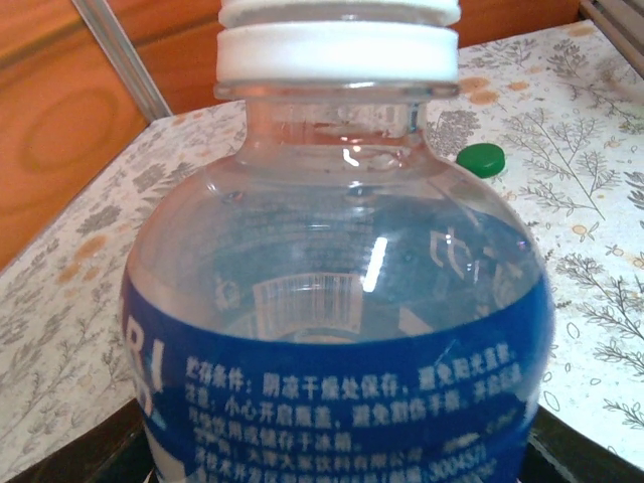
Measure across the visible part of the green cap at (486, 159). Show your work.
Real size ≈ 3.7 cm
Endpoints: (466, 148), (502, 169)
Size in pixels = √((502 - 466)² + (169 - 148)²) = 42 px
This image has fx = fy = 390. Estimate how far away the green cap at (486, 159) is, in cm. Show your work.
Distance from the camera = focal length · real size / size in pixels = 390 · 3.7 / 42 = 34.4 cm
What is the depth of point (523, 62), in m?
0.462
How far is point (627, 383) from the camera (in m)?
0.191
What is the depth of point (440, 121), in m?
0.421
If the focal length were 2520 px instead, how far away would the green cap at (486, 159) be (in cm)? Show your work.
Distance from the camera = focal length · real size / size in pixels = 2520 · 3.7 / 42 = 222.0 cm
